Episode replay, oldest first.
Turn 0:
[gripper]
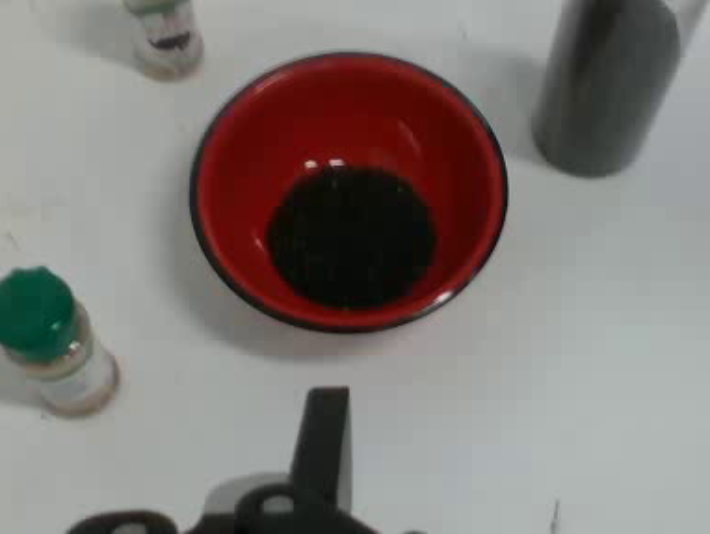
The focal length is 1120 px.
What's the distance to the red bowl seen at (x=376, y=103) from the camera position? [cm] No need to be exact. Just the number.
59
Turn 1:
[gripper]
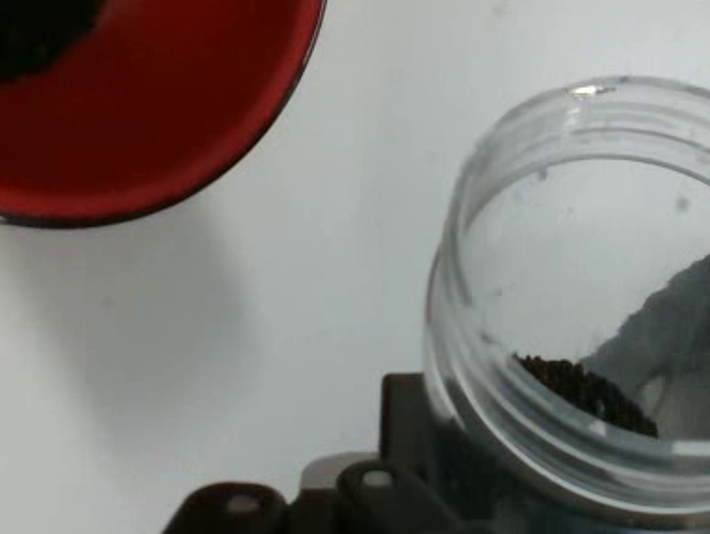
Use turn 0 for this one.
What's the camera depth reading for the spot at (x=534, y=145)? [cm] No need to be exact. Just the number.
63
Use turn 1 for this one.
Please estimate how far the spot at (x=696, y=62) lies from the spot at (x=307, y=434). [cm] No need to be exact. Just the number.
28
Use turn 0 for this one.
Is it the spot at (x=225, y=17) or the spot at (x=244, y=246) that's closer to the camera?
spot at (x=244, y=246)
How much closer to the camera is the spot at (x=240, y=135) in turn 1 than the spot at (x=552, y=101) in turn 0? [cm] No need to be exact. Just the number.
28
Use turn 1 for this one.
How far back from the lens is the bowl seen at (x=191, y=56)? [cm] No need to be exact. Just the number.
32
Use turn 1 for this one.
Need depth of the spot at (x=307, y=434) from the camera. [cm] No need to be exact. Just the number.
41
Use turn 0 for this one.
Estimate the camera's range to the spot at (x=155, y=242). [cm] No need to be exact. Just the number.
60
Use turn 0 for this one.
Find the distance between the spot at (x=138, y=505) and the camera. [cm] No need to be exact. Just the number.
54
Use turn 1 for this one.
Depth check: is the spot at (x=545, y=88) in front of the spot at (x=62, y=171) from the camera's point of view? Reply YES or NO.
NO
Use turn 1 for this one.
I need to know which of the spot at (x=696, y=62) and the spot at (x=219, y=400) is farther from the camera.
spot at (x=696, y=62)
